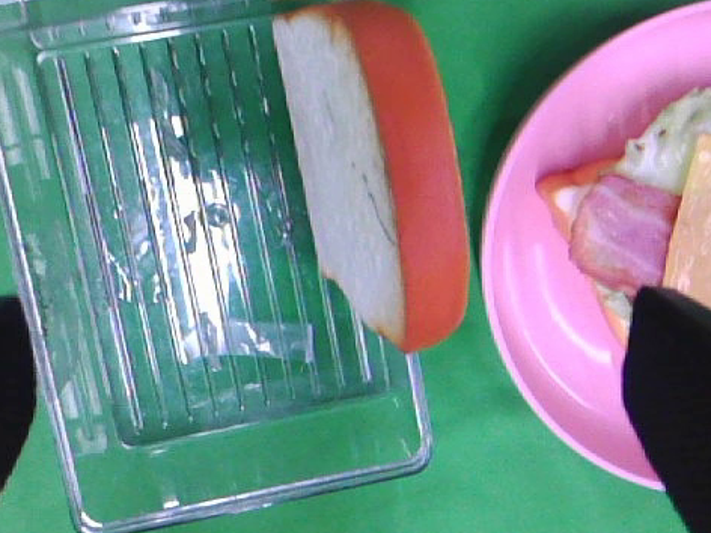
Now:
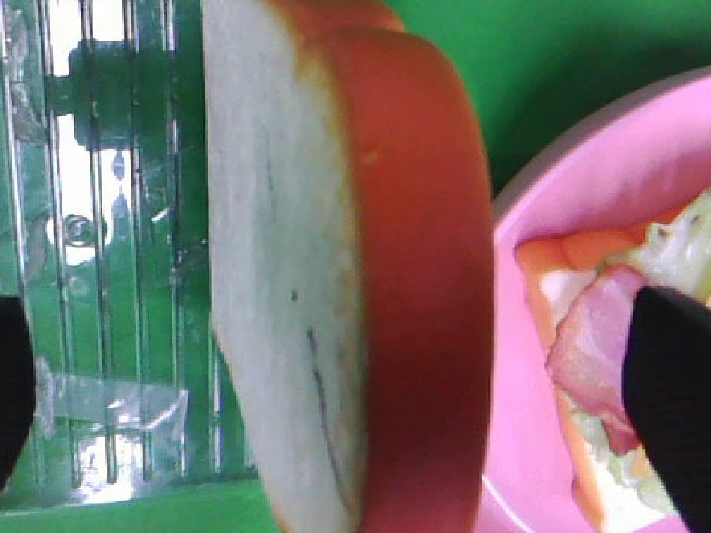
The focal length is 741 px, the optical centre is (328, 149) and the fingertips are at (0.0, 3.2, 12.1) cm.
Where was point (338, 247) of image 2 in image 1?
[363, 110]
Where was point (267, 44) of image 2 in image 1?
[314, 36]
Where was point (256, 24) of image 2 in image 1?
[307, 29]
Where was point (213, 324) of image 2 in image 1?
[320, 269]
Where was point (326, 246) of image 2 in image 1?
[358, 116]
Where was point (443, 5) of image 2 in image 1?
[441, 17]
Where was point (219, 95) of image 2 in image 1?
[296, 97]
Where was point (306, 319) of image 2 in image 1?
[360, 172]
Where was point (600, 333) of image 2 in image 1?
[606, 227]
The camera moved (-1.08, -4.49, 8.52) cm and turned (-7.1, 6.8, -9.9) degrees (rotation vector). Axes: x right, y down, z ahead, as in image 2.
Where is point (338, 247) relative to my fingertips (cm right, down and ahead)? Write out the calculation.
Same point in image 1: (363, 110)
Lens distortion: small
Without the rotation = (363, 110) rotated by (7.1, -6.8, 9.9) degrees = (289, 16)
Shift in y = 16 - 247 = -231 px
Pixels from centre = 16 - 149 = -133 px
Depth = (focal length × move down - pixels from centre × move ahead) / shift = (741 × (-4.49) - (-133) × 8.52) / (-231) = (-3327.09 - (-1133.16)) / (-231) = -2193.93 / (-231) = 9.5 cm
Right of the camera = (x - centre x) × depth / focal length = (338 - 328) × 9.5 / 741 = 0.1 cm
Down from the camera = (y - centre y) × depth / focal length = (247 - 149) × 9.5 / 741 = 1.3 cm
Offset = (right, down, depth) - fingertips = (0.1, 1.3, 9.5) - (0.0, 3.2, 12.1) = (0.1, -1.9, -2.6) cm
Is that point where the fingertips would close? no
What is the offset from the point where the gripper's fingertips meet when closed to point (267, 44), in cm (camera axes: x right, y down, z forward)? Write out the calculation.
Same point in image 1: (314, 36)
Lens distortion: small
Without the rotation = (314, 36) rotated by (7.1, -6.8, 9.9) degrees = (253, -70)
Shift in y = -70 - 44 = -114 px
Pixels from centre = -70 - 149 = -219 px
Depth = (focal length × move down - pixels from centre × move ahead) / shift = (741 × (-4.49) - (-219) × 8.52) / (-114) = (-3327.09 - (-1865.88)) / (-114) = -1461.21 / (-114) = 12.8 cm
Right of the camera = (x - centre x) × depth / focal length = (267 - 328) × 12.8 / 741 = -1.1 cm
Down from the camera = (y - centre y) × depth / focal length = (44 - 149) × 12.8 / 741 = -1.8 cm
Offset = (right, down, depth) - fingertips = (-1.1, -1.8, 12.8) - (0.0, 3.2, 12.1) = (-1.1, -5.0, 0.7) cm
Is that point where the fingertips would close? no
